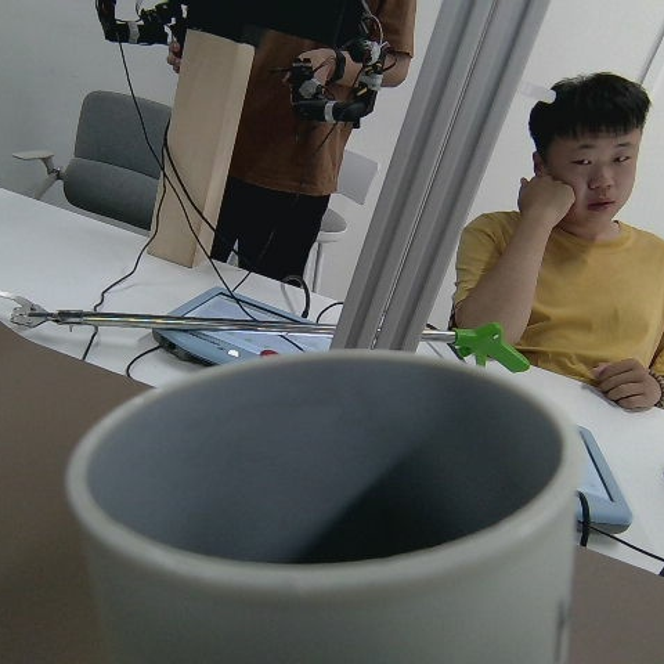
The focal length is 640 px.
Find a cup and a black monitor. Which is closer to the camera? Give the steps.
Cup: pixel (338, 505), depth ≈ 15.4 cm
Black monitor: pixel (325, 21), depth ≈ 98.3 cm
Comparison: 15.4 < 98.3
Answer: cup
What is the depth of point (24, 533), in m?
0.384
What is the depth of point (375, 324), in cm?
47.2
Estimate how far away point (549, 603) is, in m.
0.094
